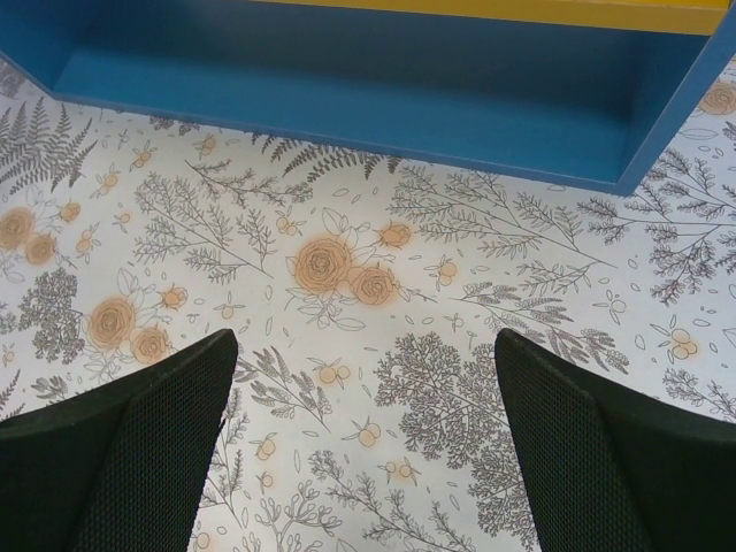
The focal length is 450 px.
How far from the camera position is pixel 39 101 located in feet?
1.430

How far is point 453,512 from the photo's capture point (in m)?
0.260

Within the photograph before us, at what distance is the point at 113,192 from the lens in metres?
0.383

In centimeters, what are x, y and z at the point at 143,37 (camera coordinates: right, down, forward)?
(-20.9, -22.6, 41.5)

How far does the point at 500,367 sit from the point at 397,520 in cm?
17.0

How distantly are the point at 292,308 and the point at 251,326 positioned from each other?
3.3 cm

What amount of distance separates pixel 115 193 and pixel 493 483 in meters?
0.367

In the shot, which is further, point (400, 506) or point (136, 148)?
point (136, 148)

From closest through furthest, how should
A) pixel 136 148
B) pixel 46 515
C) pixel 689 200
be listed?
pixel 46 515
pixel 689 200
pixel 136 148

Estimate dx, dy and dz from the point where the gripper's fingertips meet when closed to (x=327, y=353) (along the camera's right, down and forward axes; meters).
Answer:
(-0.026, 0.030, 0.154)

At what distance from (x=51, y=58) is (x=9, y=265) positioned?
194mm

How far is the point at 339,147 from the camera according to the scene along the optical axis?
1.147 ft

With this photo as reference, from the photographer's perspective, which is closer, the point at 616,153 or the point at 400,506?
the point at 400,506

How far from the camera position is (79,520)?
0.228 feet

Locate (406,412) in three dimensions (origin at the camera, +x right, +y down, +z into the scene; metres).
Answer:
(0.024, 0.082, 0.282)

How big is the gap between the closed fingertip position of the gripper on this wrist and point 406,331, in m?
0.151

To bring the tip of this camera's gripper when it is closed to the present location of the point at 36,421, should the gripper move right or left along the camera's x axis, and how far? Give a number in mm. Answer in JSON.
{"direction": "left", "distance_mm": 54}

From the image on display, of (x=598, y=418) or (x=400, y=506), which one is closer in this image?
(x=598, y=418)

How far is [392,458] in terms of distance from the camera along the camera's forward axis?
276mm

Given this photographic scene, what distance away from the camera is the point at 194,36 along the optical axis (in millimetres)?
402

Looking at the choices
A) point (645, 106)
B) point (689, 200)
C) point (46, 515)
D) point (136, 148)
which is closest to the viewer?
point (46, 515)

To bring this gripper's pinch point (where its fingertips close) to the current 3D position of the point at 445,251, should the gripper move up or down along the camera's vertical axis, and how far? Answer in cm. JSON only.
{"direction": "up", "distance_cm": 3.9}

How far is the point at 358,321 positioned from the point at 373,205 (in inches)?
3.40

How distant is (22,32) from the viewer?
0.384 meters

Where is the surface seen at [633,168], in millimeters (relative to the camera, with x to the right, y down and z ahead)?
(157, -67, 265)

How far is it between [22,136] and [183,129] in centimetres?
17.5

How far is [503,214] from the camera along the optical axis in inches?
12.11
